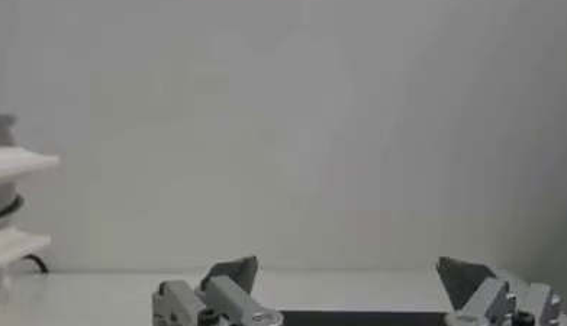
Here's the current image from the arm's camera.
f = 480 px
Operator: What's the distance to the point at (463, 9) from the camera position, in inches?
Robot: About 25.0 inches.
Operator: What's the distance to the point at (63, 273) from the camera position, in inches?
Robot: About 27.3 inches.
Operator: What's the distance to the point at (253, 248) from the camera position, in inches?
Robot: About 26.9 inches.
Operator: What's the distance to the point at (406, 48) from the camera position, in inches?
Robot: About 25.4 inches.
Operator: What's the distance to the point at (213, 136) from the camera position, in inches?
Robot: About 26.3 inches.
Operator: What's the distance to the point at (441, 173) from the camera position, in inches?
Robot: About 26.3 inches.
